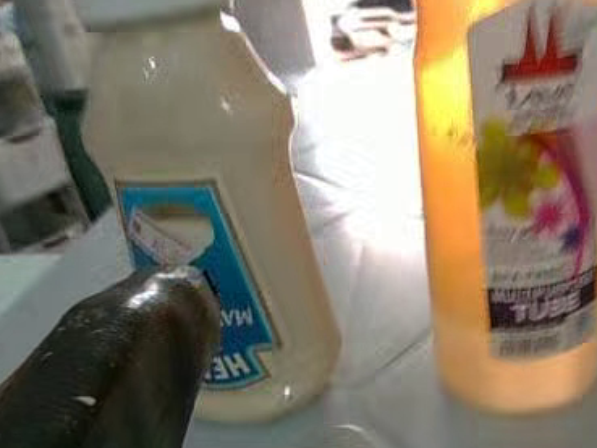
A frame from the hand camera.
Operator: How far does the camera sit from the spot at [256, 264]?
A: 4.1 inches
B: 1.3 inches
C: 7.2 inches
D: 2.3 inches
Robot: C: 7.2 inches
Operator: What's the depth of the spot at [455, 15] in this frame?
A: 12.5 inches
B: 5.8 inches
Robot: B: 5.8 inches
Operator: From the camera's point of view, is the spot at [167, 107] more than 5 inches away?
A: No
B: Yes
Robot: B: Yes
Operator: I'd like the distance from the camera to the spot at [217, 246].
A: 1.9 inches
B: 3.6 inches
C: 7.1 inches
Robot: C: 7.1 inches
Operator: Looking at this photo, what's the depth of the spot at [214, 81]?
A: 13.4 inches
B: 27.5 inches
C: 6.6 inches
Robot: C: 6.6 inches
